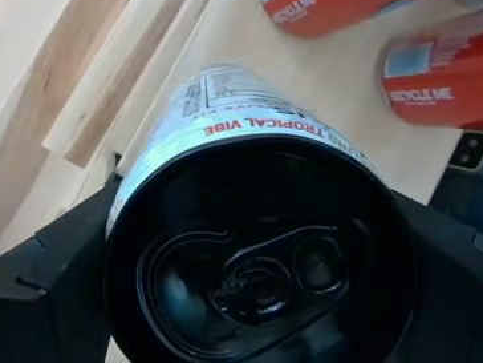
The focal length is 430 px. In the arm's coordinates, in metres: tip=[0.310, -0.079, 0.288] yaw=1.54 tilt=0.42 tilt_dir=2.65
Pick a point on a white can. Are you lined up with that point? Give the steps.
White can: pixel (260, 243)
Spot straight below the gripper: (242, 202)
Error right in the picture ≈ -0.006 m, ignoring height (the point only appears right of the landing spot because of the viewpoint)
Error up in the picture ≈ -0.003 m
Picture right, in the arm's axes = (cos(yaw), sin(yaw)) = (cos(1.54), sin(1.54)) = (0.031, 1.000)
Picture up, in the arm's axes = (-sin(yaw), cos(yaw)) = (-1.000, 0.031)
Move = error right × picture right + error up × picture up = -0.006 × (0.031, 1.000) + (-0.003) × (-1.000, 0.031) = (0.003, -0.006) m
Goal = tip + move = (0.310, -0.079) + (0.003, -0.006) = (0.313, -0.085) m
Distance to move = √(0.003² + (-0.006)²) = 0.007 m
Lined up (within 0.02 m)? 0.007 < 0.02, so yes
